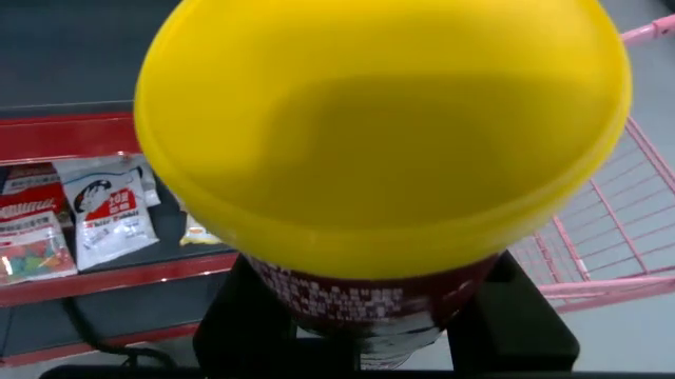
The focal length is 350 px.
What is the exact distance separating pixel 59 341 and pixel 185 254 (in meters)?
0.556

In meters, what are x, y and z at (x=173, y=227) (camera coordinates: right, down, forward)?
(-0.306, 0.072, 0.662)

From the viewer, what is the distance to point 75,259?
617mm

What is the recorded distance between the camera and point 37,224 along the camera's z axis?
1.985ft

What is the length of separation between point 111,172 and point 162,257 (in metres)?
0.185

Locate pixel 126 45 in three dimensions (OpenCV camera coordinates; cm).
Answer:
(-19.6, -13.4, 32.8)

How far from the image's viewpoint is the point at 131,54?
32.4 cm

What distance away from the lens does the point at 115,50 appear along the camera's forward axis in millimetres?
324

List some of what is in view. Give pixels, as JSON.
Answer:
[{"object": "pink cart", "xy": [622, 242]}]

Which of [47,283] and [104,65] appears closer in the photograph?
[104,65]

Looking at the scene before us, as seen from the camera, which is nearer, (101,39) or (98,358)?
(101,39)

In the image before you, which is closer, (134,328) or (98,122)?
(98,122)

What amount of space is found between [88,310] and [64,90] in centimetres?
86.8

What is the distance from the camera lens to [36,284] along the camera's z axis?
0.600m

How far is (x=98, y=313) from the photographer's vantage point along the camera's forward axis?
0.933m

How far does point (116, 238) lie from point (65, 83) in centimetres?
40.4

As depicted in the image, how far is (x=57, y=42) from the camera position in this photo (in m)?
0.322

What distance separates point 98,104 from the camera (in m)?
0.290
